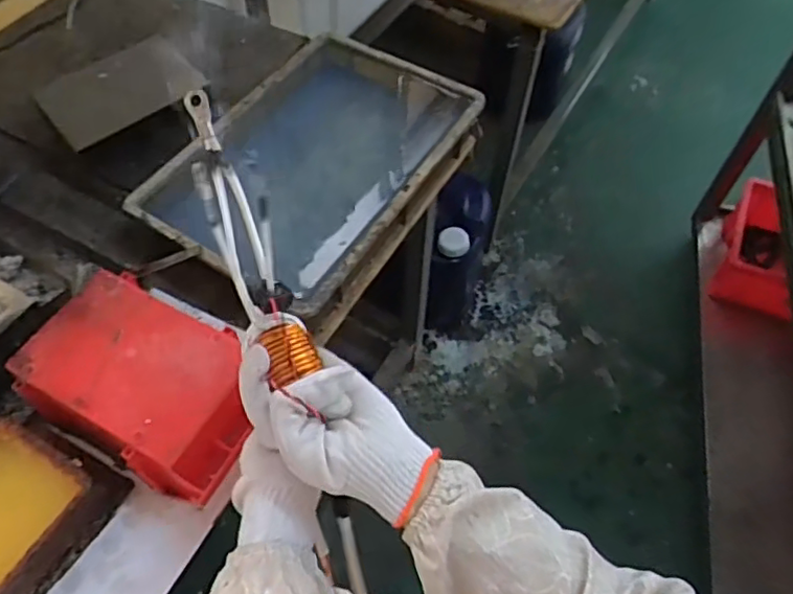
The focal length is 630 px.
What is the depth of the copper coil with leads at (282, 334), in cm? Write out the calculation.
Endpoints: (192, 90), (312, 416)
Actual span ≈ 27.1 cm
Apparent span = √((312 − 192)² + (416 − 90)²) = 347 px
Distance = focal length × actual span ÷ apparent span = 630 × 27.1 ÷ 347 = 49.2 cm
